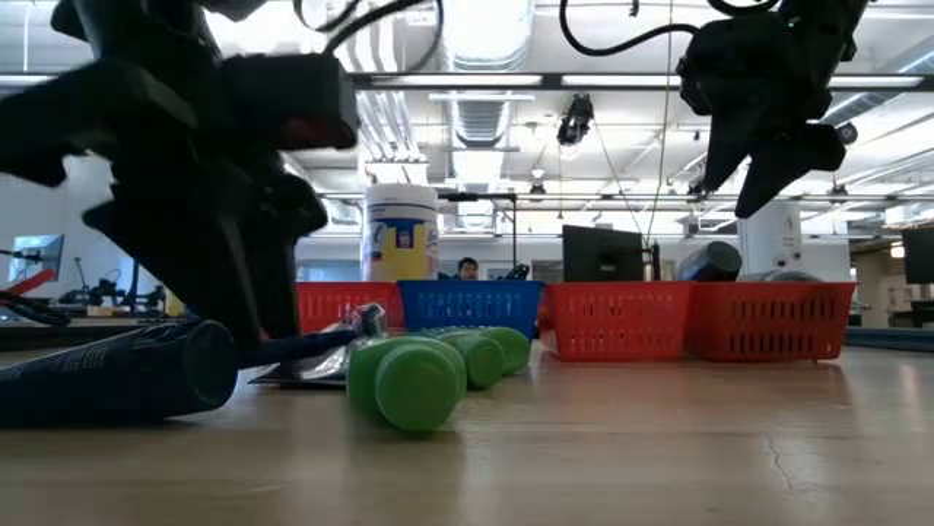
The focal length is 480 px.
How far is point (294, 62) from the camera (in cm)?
21.9
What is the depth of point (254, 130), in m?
0.250
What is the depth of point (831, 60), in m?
0.348
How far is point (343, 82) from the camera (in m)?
0.234
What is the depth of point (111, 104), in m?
0.147
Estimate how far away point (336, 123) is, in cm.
24.0
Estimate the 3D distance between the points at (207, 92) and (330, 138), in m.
0.061
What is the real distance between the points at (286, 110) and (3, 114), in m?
0.101
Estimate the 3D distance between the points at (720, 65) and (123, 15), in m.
0.410
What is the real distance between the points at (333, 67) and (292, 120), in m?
0.033
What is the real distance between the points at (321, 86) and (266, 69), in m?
0.027
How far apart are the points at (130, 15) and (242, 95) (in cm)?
6.6
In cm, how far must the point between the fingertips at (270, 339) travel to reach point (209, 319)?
3.3
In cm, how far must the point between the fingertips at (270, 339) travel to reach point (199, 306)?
3.8
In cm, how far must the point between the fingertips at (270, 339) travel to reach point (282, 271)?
4.4
